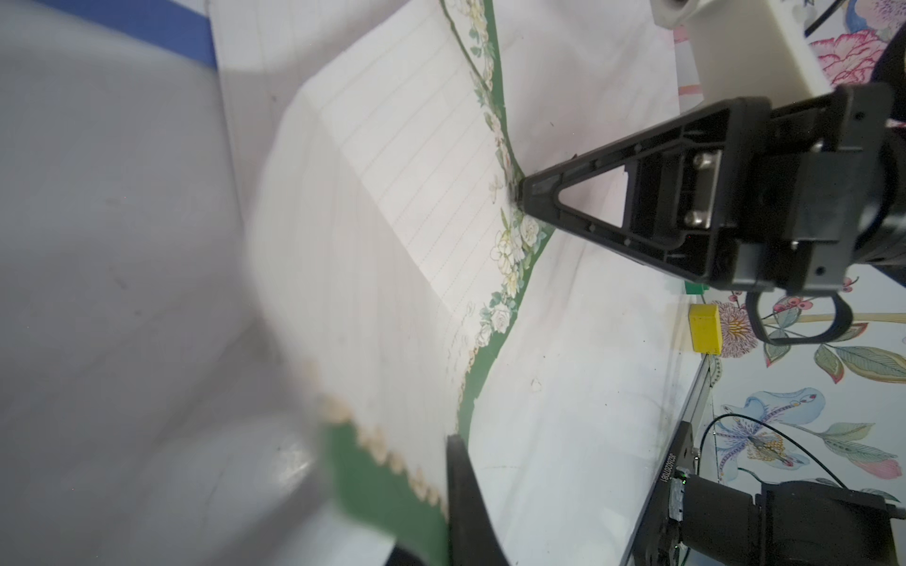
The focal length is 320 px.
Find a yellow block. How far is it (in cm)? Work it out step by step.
Position in the image: (703, 313)
Edge pixels: (702, 304), (709, 353)
Size in pixels = √((709 - 702)² + (353 - 304)²) = 49 px
Real size ≈ 6.7 cm
Distance = focal length × real size / size in pixels = 320 × 6.7 / 49 = 43.8 cm
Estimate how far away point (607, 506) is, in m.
0.235
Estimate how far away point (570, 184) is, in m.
0.134
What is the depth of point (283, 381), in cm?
8.6
